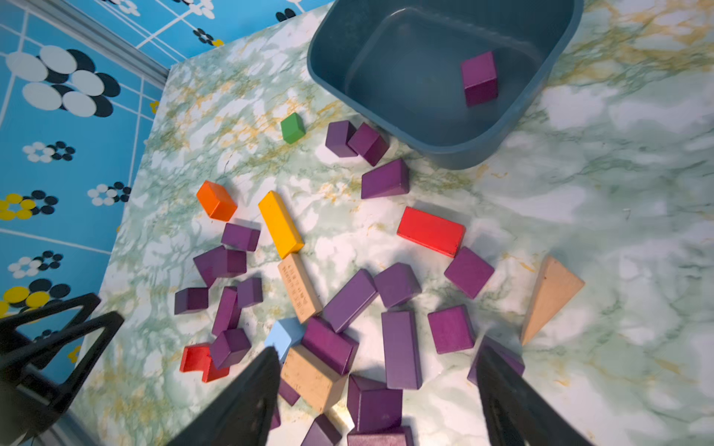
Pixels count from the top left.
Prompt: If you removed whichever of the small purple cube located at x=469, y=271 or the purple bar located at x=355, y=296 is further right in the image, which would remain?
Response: the purple bar

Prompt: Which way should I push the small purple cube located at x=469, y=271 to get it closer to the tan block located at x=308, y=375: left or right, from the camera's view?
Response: left

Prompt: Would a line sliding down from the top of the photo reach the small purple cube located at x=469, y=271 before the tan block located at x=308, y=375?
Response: yes

